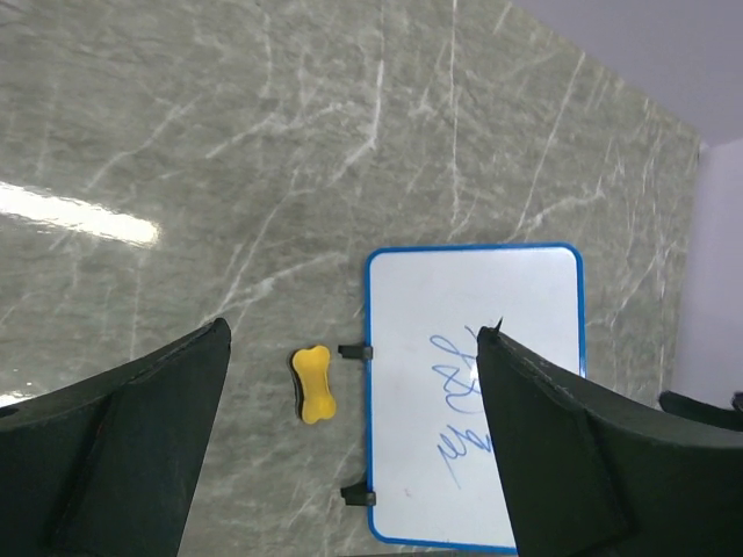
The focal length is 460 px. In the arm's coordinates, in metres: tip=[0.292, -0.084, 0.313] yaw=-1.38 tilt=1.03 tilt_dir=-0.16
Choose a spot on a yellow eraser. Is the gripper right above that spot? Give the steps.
Yellow eraser: pixel (310, 362)
Going straight down, the gripper lands at: (201, 315)
Offset right in the picture ≈ 0.098 m
Offset up in the picture ≈ -0.044 m
Picture right, in the arm's axes = (cos(yaw), sin(yaw)) = (cos(-1.38), sin(-1.38)) = (0.190, -0.982)
Picture up, in the arm's axes = (-sin(yaw), cos(yaw)) = (0.982, 0.190)
Move = offset right · picture right + offset up · picture up = 0.098 · (0.190, -0.982) + (-0.044) · (0.982, 0.190) = (-0.025, -0.105) m
New position = tip + move = (0.292, -0.084) + (-0.025, -0.105) = (0.267, -0.189) m
Length of the move = √((-0.025)² + (-0.105)²) = 0.108 m
Lined up (within 0.02 m)? 0.108 ≥ 0.02, so no
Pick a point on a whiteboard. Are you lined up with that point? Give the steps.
Whiteboard: pixel (432, 476)
Going straight down, the gripper lands at: (201, 315)
Offset right in the picture ≈ 0.212 m
Offset up in the picture ≈ -0.158 m
Picture right, in the arm's axes = (cos(yaw), sin(yaw)) = (cos(-1.38), sin(-1.38)) = (0.190, -0.982)
Picture up, in the arm's axes = (-sin(yaw), cos(yaw)) = (0.982, 0.190)
Move = offset right · picture right + offset up · picture up = 0.212 · (0.190, -0.982) + (-0.158) · (0.982, 0.190) = (-0.115, -0.238) m
New position = tip + move = (0.292, -0.084) + (-0.115, -0.238) = (0.177, -0.322) m
Length of the move = √((-0.115)² + (-0.238)²) = 0.264 m
Lined up (within 0.02 m)? 0.264 ≥ 0.02, so no
